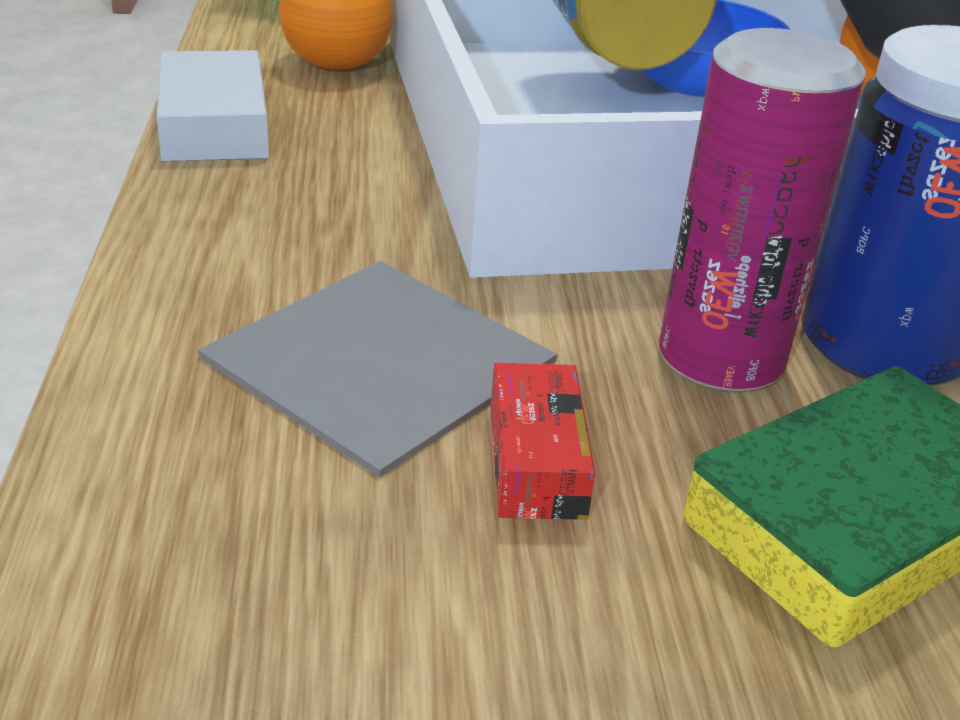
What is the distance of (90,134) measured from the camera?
2137mm

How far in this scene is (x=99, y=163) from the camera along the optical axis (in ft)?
6.701

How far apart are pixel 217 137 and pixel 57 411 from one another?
8.56 inches

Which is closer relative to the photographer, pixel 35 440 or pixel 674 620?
pixel 674 620

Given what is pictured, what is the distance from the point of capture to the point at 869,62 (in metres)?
0.670

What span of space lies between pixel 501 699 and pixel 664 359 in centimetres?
18.3

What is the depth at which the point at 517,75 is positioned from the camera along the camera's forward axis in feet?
2.344

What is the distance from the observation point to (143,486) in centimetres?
39.1

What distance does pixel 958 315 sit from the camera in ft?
1.449

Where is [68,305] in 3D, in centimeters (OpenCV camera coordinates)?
(-60.5, -8.0, 166.6)

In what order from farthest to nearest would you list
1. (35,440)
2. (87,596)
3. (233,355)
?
(233,355) → (35,440) → (87,596)

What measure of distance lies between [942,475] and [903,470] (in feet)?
0.042

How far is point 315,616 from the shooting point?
1.143ft

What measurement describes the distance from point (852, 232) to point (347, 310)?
20.8cm

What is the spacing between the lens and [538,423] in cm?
39.6

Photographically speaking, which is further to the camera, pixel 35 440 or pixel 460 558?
pixel 35 440

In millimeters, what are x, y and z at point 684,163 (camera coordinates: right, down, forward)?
(91, -87, 503)
